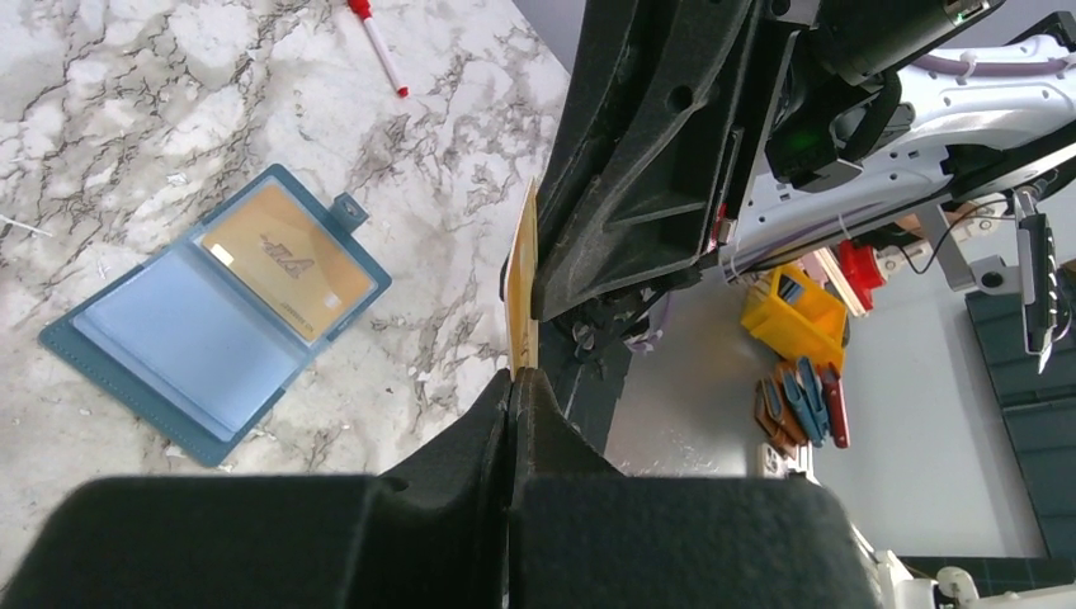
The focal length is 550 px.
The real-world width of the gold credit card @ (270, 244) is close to 2 inches.
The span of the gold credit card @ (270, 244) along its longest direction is 3 inches.
